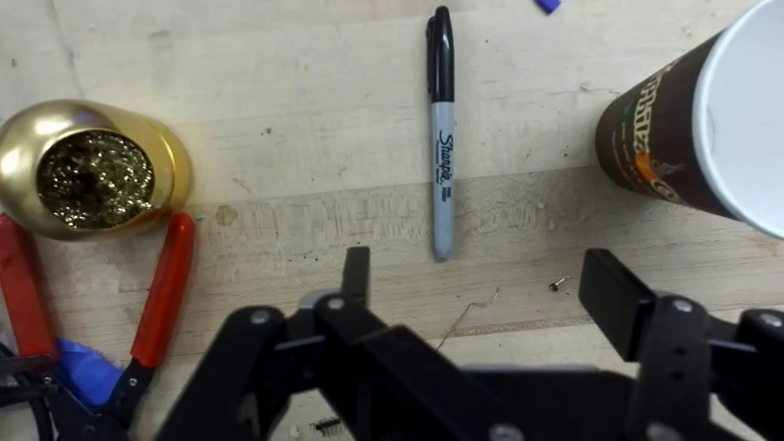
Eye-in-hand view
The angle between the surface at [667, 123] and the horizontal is 82 degrees.
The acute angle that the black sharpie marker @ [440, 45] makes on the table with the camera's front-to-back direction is 3 degrees.
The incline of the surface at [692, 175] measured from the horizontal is 82 degrees.
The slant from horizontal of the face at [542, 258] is 0 degrees.
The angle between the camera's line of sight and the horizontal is 85 degrees.
